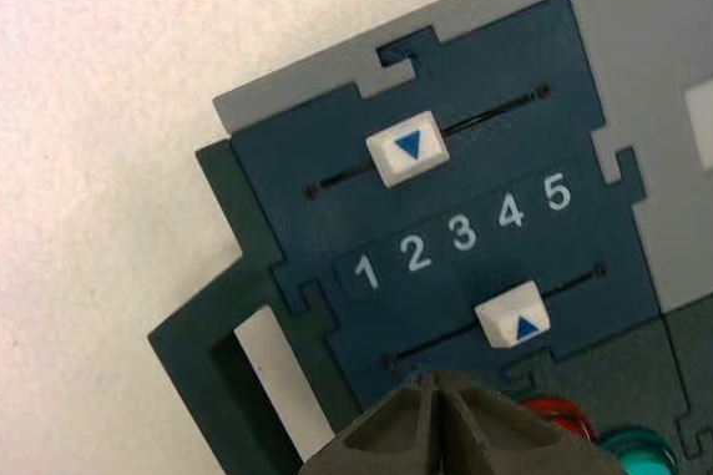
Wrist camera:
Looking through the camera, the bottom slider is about 152 mm away.
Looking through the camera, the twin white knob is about 136 mm away.
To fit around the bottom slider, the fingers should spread 18 mm.
